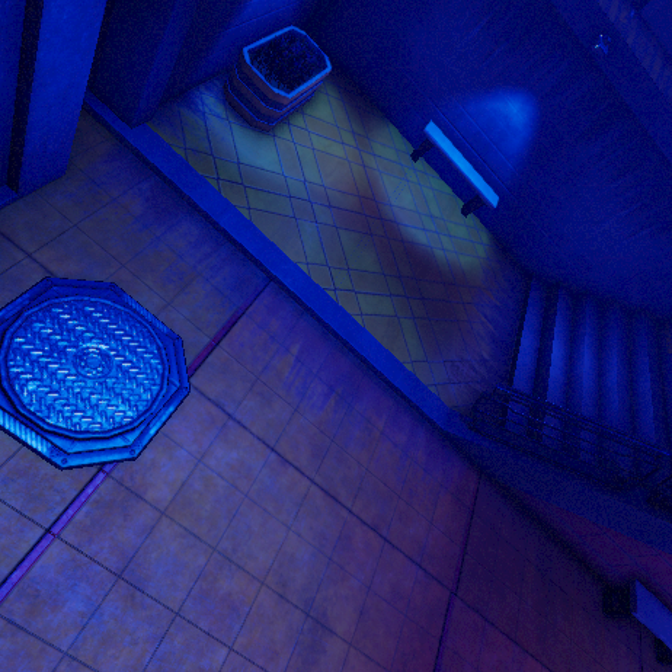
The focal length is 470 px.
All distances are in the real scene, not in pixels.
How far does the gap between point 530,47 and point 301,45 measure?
4.54 meters

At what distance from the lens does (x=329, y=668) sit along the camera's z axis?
5.20 metres

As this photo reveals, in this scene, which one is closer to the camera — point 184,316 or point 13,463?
point 13,463

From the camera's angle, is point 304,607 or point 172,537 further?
point 304,607

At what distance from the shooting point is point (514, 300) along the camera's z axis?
11541mm

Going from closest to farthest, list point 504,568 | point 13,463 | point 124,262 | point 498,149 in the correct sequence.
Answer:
point 13,463 → point 124,262 → point 504,568 → point 498,149

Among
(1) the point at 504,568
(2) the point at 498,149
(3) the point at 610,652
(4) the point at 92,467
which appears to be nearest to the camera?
(4) the point at 92,467

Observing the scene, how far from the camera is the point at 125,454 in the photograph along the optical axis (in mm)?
4863

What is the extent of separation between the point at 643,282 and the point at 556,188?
3.30 metres

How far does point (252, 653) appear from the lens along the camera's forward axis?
4788mm

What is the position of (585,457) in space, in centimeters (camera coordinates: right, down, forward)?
(467, 230, 867)

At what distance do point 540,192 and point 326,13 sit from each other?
6.26 meters

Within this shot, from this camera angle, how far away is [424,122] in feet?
36.9

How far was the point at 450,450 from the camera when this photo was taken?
801 centimetres

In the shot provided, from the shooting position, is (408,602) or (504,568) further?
(504,568)

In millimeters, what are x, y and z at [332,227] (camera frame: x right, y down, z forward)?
(-72, -1921, 8480)

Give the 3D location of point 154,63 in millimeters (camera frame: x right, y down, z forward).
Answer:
(-2238, -3341, 5894)

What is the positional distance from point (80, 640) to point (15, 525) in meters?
1.19

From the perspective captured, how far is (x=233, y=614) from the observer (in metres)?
4.85

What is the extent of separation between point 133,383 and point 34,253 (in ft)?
6.03

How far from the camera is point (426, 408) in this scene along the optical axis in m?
7.92

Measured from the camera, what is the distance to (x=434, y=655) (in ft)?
20.0

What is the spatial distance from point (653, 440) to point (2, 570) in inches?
412
